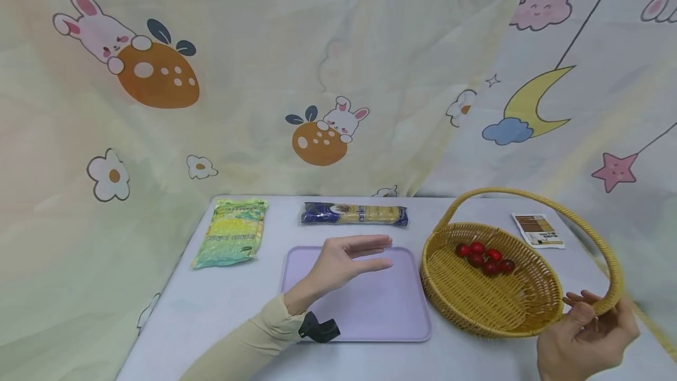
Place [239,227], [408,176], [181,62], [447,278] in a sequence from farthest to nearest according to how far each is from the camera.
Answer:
[408,176], [239,227], [447,278], [181,62]

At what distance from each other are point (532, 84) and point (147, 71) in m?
0.729

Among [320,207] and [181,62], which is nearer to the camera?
[181,62]

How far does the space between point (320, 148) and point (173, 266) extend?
1.462ft

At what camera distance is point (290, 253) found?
0.585 m

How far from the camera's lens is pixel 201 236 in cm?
62.7

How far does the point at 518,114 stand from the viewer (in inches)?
21.30

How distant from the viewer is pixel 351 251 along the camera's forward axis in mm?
413

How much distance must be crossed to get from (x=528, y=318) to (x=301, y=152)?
1.989 feet

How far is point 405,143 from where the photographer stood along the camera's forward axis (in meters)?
0.597

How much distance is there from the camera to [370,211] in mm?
663

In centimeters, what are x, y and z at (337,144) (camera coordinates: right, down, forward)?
(0.2, -11.7, 56.5)

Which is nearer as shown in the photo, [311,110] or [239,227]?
[311,110]

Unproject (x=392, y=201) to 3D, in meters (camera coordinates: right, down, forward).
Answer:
(0.165, 0.036, 0.733)

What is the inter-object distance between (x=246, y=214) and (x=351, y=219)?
27.8 centimetres

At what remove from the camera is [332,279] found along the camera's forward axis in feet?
1.215

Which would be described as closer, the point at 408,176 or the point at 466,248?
the point at 466,248

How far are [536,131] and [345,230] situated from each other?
0.518m

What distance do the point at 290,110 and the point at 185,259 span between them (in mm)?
456

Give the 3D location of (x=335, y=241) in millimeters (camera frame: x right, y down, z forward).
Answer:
(-3, 89, 387)

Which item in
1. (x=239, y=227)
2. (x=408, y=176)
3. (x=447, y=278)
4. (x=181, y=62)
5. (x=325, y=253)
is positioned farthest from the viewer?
(x=408, y=176)

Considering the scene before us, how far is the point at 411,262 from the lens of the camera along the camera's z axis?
58.1cm

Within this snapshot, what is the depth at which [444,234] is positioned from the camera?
58.2 centimetres
